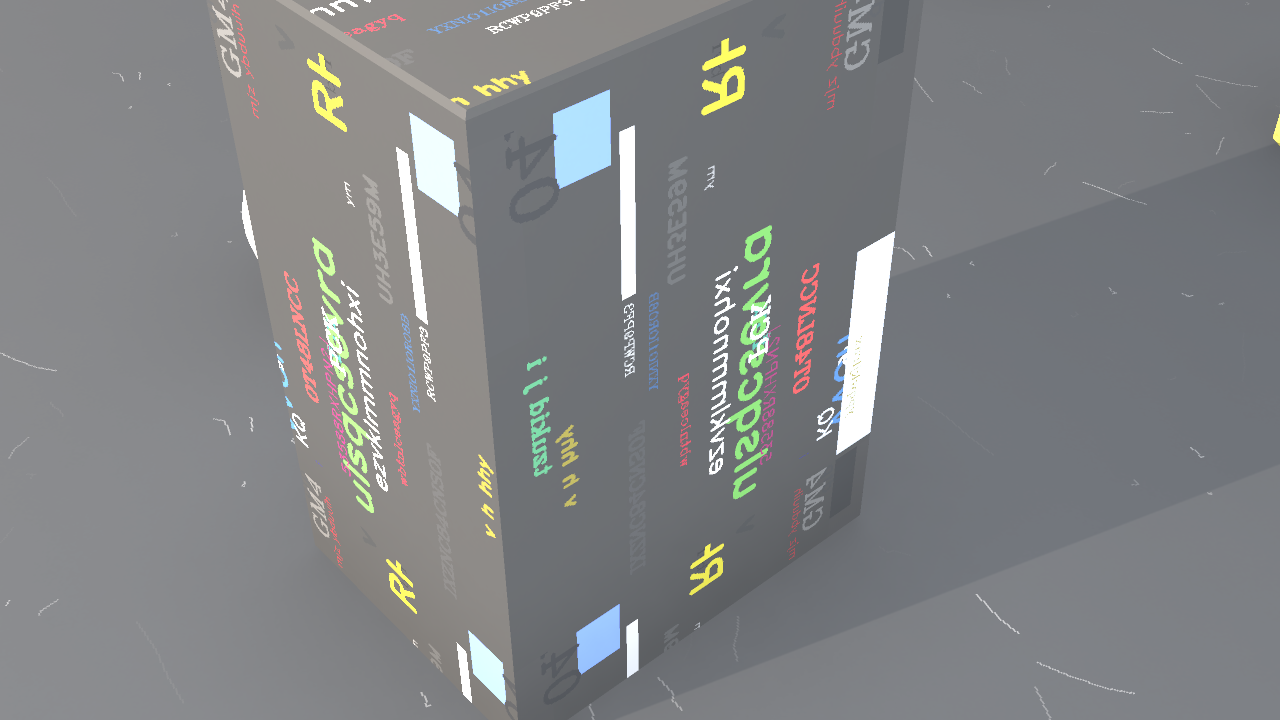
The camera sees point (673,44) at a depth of 19.0 cm.
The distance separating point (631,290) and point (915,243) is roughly 16.8 cm.
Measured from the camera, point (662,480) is 23.6 cm away.
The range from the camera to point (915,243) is 36.1 cm.
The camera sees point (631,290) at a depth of 20.8 cm.
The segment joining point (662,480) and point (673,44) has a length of 7.5 cm.
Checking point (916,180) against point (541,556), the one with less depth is point (541,556).
